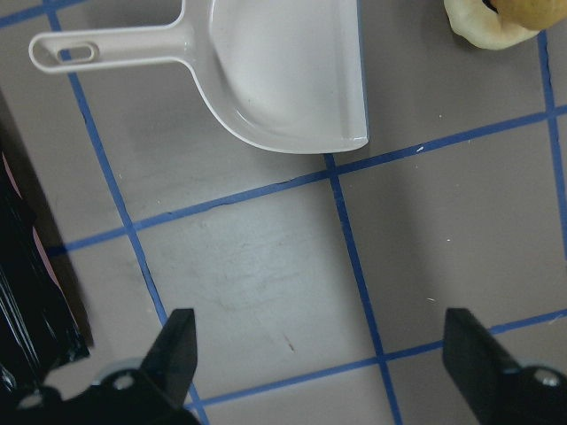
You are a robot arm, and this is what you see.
camera range to point <445, 350>: 142 millimeters.
point <284, 390> camera range: 514 millimeters.
range to point <322, 180>: 454 millimeters.
point <394, 97> z distance from camera: 434 millimeters.
distance from point <445, 350> to point <317, 251>: 331 millimeters.
